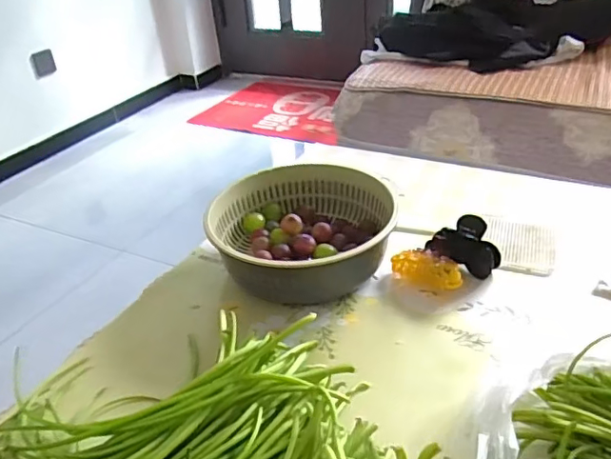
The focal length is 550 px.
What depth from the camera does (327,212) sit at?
72.0 cm

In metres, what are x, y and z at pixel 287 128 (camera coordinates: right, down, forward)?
(-0.076, -0.437, 2.379)

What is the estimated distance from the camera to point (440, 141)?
130.0 cm

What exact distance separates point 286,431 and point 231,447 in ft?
0.145

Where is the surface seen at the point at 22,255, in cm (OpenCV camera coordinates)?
(-82.1, 7.6, 159.9)

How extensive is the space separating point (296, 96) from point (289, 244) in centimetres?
219.5

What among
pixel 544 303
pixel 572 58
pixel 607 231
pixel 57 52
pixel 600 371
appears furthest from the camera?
pixel 57 52

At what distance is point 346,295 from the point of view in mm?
624

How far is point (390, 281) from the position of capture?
0.642m

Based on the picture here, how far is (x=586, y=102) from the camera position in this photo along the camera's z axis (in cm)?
118.7

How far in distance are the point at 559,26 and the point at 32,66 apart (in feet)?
6.466

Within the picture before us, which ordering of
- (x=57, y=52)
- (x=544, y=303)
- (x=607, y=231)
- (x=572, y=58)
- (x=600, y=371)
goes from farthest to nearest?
(x=57, y=52)
(x=572, y=58)
(x=607, y=231)
(x=544, y=303)
(x=600, y=371)

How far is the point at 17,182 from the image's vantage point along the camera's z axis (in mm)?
2084

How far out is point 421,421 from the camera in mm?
478

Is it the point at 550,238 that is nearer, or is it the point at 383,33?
the point at 550,238

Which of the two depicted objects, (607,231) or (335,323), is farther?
(607,231)

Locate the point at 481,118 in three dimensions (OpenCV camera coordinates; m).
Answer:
(0.396, -0.250, 1.244)

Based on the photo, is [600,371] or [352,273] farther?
[352,273]

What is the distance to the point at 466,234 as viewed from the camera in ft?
2.087

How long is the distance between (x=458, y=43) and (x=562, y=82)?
11.90 inches

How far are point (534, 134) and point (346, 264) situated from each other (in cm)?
78.6

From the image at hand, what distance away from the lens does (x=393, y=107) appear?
4.528 ft

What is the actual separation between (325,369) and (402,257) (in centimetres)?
20.5
